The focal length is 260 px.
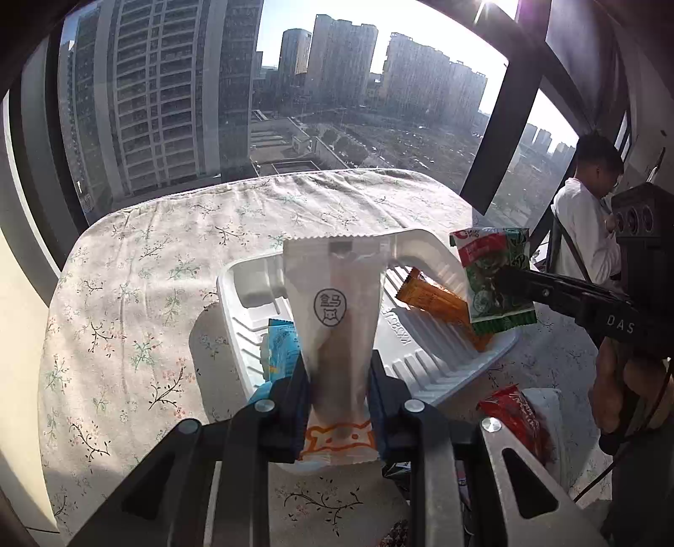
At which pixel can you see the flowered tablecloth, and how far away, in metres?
(139, 274), 0.230 metres

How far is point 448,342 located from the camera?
0.775 ft

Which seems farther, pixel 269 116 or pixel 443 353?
pixel 269 116

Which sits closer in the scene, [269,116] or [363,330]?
[363,330]

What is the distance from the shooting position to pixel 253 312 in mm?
226

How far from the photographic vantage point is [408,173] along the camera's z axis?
502 millimetres

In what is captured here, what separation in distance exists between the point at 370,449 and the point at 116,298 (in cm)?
28.0

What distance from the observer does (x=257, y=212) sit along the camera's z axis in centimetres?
32.8

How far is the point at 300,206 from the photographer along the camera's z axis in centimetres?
35.1

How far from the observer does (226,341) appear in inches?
7.97

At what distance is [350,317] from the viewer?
81 mm

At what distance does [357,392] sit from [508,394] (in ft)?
0.602

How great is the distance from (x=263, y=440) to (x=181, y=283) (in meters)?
0.225

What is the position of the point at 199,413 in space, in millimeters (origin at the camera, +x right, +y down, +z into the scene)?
(-102, 91, 158)

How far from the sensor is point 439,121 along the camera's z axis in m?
0.556

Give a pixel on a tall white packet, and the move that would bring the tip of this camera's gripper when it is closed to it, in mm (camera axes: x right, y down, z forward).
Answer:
(337, 320), offset (0, -26, -50)

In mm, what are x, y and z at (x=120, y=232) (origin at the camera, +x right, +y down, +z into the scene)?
(-313, -86, 268)

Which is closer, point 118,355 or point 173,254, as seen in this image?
point 118,355

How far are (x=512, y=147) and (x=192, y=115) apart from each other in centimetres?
81.1
